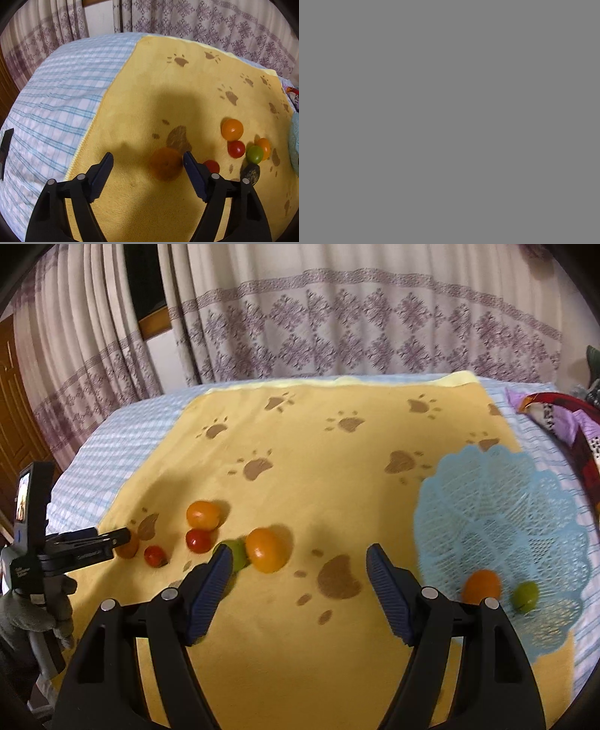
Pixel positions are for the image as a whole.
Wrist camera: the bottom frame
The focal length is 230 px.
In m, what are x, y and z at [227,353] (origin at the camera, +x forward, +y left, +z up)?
(0.652, 0.235, 0.460)

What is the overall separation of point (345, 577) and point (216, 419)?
1.246ft

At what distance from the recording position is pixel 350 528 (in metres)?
0.221

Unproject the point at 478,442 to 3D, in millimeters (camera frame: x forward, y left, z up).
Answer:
(258, -268, 68)

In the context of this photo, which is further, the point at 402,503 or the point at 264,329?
the point at 264,329

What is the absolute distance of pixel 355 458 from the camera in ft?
0.949

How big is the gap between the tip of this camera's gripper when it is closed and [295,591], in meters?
0.080

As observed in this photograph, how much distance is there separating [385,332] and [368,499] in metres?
0.651

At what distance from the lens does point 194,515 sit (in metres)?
0.235

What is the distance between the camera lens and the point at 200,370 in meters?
0.731

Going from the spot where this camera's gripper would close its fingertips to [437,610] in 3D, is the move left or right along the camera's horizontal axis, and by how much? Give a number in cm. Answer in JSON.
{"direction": "right", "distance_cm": 4.7}

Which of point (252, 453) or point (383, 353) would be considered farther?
point (383, 353)

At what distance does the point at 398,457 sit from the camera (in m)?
0.273

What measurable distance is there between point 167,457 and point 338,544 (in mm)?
332

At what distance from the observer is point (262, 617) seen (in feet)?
0.575

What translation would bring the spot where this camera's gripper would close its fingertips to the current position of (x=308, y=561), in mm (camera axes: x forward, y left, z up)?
(78, -9, -30)

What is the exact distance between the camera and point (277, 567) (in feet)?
0.653

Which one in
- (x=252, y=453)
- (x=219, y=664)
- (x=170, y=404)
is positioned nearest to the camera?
(x=219, y=664)

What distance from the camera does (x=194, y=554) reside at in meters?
0.228

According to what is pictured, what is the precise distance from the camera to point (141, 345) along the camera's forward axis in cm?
71.6

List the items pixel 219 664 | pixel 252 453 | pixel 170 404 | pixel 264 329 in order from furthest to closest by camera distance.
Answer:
pixel 264 329, pixel 170 404, pixel 252 453, pixel 219 664

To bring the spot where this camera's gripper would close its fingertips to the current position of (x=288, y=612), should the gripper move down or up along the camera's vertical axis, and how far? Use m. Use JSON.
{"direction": "down", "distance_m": 0.069}

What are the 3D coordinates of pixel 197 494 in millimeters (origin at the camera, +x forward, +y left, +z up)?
(288, 134, -6)

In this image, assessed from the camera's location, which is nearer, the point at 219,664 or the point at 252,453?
the point at 219,664

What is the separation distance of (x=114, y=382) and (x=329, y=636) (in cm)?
128.4

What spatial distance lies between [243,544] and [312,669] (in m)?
0.133

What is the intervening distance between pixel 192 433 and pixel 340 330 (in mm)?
589
